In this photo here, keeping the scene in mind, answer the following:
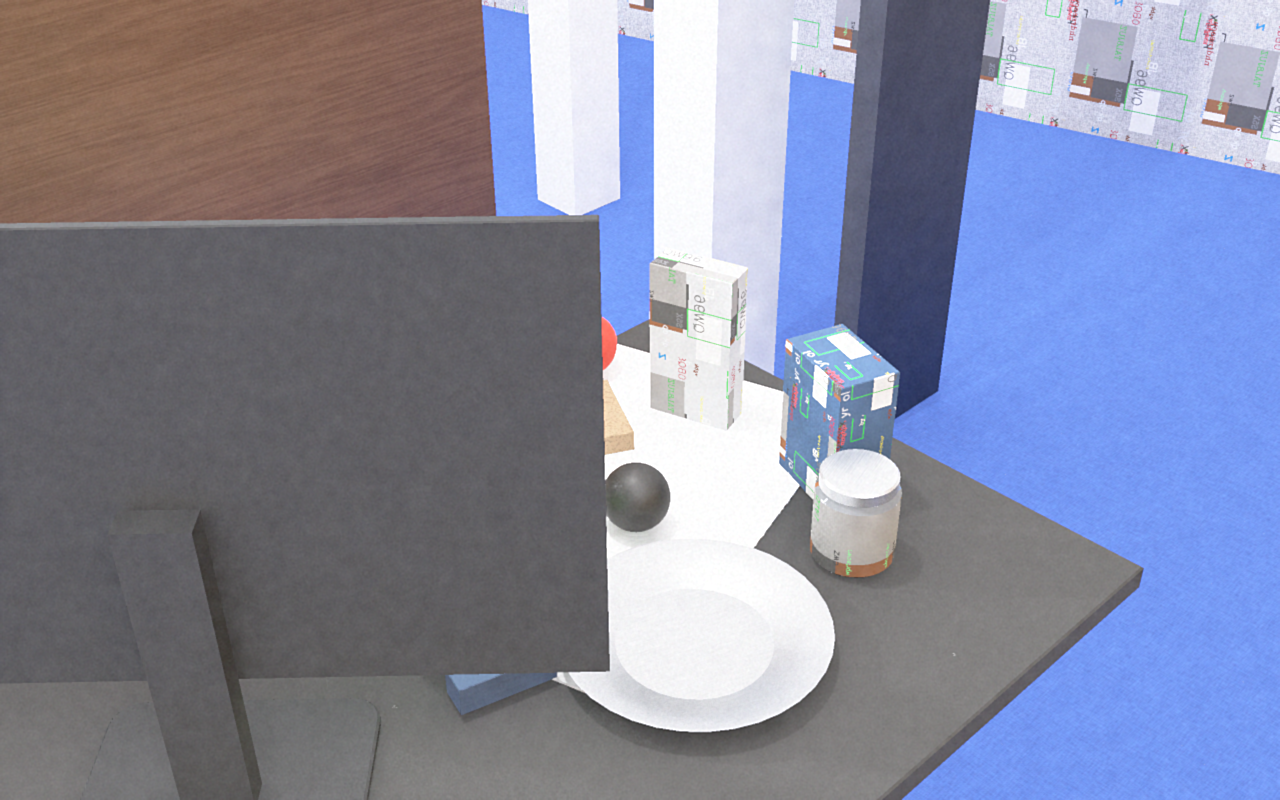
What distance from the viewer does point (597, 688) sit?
3.873 feet

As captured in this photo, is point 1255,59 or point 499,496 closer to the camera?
point 499,496

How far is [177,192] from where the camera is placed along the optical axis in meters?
1.56

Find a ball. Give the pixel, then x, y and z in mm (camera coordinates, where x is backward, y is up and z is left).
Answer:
(637, 496), at (-1332, -89, 2)

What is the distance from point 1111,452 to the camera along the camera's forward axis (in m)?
2.76

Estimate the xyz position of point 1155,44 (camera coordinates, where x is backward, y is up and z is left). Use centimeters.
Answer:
(-378.7, 93.6, -135.8)

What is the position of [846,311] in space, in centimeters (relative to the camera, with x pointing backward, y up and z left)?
(-261.3, 16.1, -37.5)

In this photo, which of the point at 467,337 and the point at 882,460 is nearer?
the point at 467,337

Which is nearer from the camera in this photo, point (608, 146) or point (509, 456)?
point (509, 456)

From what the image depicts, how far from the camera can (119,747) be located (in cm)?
114.3

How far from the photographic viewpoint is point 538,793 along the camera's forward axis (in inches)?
43.91

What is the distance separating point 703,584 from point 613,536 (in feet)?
0.37

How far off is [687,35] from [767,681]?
55.64 inches

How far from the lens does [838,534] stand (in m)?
1.29

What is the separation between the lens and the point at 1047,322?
3162mm

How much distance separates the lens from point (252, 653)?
1.04m

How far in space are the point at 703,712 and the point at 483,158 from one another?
0.92 meters

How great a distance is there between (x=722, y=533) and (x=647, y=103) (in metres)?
3.00
